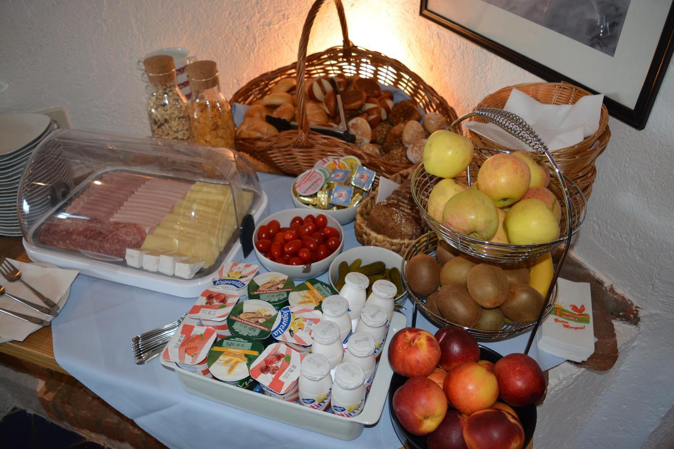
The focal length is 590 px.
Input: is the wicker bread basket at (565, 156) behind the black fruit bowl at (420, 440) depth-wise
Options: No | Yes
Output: Yes
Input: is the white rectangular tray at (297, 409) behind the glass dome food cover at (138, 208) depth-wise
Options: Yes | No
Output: No
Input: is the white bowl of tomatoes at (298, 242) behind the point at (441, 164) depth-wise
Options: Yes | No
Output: Yes
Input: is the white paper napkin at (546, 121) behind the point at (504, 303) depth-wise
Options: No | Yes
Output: Yes
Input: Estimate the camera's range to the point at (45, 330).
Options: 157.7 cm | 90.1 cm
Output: 90.1 cm
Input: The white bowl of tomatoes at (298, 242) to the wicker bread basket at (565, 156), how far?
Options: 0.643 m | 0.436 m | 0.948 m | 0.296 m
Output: 0.436 m
